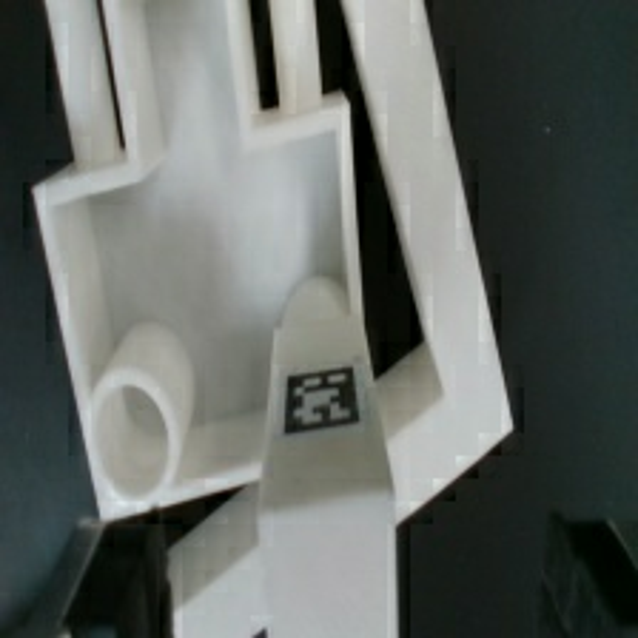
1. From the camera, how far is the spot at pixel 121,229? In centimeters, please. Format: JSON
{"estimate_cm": 17.2}
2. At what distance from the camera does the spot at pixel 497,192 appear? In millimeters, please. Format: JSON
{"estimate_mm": 179}
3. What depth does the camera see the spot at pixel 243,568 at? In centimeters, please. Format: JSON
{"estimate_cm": 17.3}
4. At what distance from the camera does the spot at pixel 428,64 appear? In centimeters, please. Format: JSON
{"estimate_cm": 14.0}
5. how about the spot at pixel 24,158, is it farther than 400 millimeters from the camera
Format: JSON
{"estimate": false}
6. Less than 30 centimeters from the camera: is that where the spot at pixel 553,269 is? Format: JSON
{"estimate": true}
